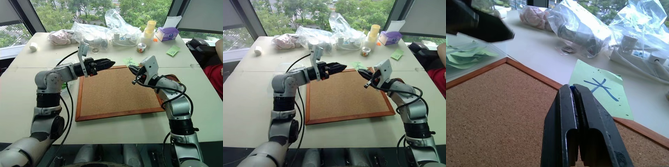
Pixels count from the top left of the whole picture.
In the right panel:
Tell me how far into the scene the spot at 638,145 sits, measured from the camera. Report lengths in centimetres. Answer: 20.1
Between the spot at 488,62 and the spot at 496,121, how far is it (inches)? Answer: 7.0
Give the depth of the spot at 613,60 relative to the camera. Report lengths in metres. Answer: 0.401
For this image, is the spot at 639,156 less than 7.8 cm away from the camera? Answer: nope
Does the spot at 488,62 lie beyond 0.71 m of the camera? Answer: nope
